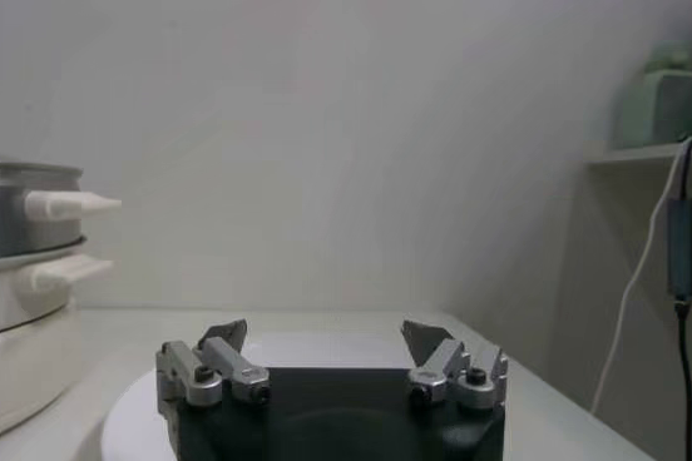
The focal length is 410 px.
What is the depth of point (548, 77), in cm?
72.1
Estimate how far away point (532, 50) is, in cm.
71.2
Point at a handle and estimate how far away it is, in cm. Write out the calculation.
Position in the image: (41, 277)
Edge pixels: (16, 283), (112, 262)
Span in pixels = sqrt((112 - 16)^2 + (283 - 262)^2) = 98 px
Real span: about 8.6 cm
Distance = focal length * real span / span in pixels = 410 * 8.6 / 98 = 36.0 cm
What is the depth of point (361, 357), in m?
0.487
